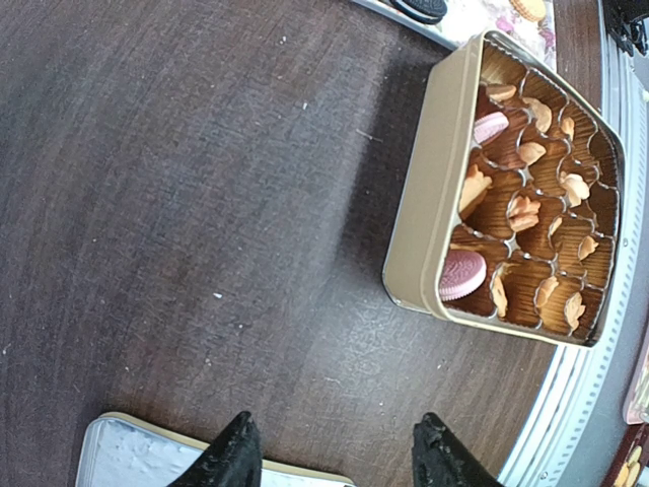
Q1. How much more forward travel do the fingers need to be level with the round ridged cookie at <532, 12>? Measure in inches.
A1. 9.8 inches

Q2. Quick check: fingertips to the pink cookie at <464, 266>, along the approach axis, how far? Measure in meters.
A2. 0.101 meters

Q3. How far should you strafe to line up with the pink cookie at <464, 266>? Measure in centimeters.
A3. 7.2 centimeters to the right

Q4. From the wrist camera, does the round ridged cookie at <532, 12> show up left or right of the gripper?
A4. right

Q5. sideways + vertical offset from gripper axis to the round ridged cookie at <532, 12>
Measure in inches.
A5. 7.4 inches to the right; 8.0 inches up

